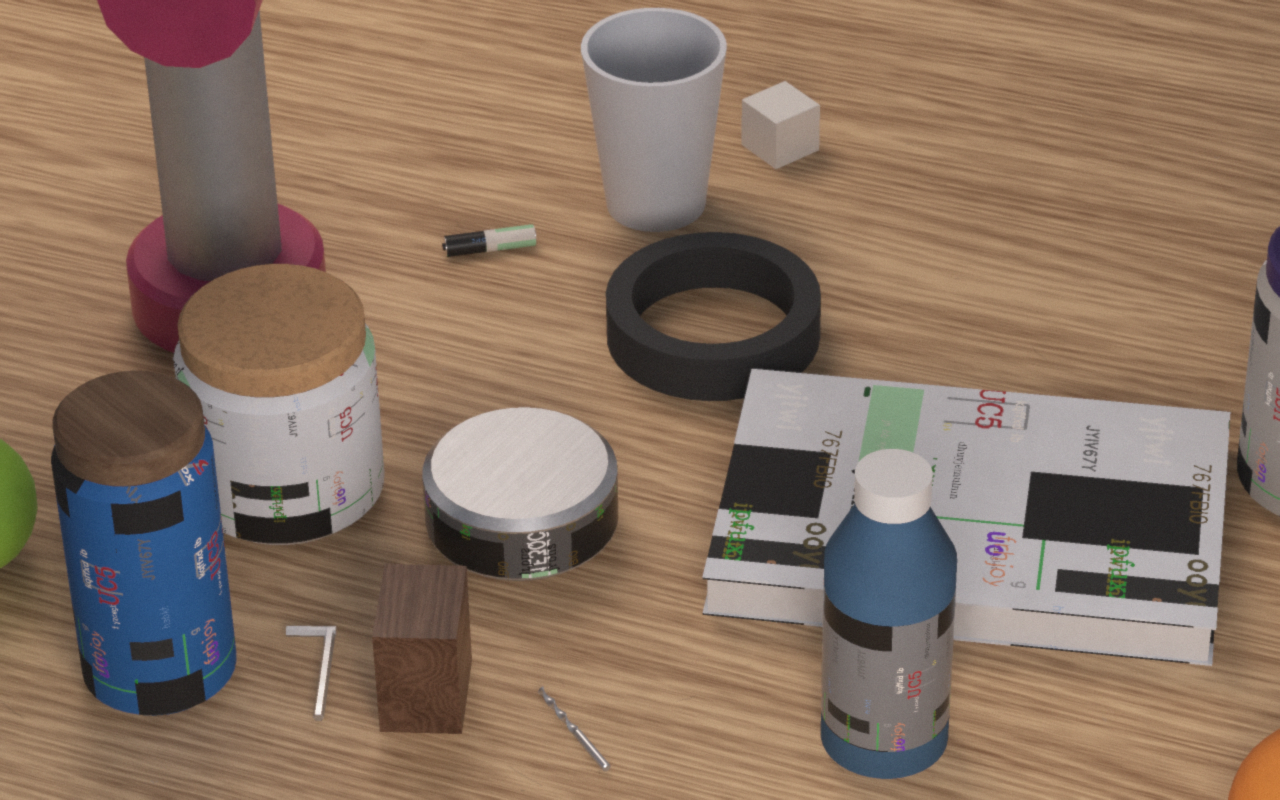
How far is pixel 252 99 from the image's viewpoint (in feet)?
5.366

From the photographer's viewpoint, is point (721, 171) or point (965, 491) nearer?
point (965, 491)

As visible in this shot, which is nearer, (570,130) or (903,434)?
(903,434)

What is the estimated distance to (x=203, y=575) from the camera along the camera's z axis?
4.808ft

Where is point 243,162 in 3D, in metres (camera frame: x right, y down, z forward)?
(-0.180, -0.108, 1.649)

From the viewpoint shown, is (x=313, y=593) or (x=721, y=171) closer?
(x=313, y=593)

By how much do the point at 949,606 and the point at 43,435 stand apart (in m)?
0.458

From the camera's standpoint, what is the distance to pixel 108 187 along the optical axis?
1.808 m

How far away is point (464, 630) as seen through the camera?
4.897ft

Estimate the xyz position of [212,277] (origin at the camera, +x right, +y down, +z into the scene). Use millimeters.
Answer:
(-199, -57, 1683)

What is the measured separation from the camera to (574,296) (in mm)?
1730

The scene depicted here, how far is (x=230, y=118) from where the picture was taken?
163.2cm

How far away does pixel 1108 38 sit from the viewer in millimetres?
1903

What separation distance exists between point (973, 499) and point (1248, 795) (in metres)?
0.237

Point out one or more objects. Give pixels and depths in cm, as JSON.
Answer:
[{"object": "block", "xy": [422, 648], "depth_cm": 146.4}, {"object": "cup", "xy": [654, 112], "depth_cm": 171.8}]

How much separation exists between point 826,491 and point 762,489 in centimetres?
2.8

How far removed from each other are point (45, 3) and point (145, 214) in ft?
0.696

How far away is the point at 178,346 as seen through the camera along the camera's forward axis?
5.158 ft
